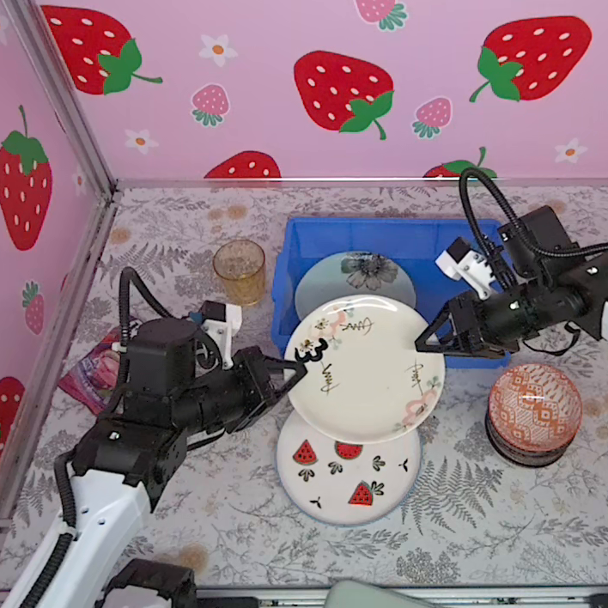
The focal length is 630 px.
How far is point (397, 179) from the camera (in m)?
1.271
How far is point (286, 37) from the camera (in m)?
1.042
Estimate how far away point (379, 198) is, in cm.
122.1
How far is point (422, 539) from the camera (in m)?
0.828
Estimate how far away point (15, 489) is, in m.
0.885
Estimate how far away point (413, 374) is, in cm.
78.2
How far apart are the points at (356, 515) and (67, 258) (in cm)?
72.7
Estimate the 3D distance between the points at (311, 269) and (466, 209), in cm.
39.5
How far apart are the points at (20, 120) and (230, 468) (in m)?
0.638
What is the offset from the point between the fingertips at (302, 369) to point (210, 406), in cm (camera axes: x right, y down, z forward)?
-8.4, 1.5, -11.8
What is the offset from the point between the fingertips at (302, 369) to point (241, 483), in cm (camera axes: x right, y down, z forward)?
-9.6, 17.7, 9.4
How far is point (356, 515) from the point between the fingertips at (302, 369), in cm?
22.3
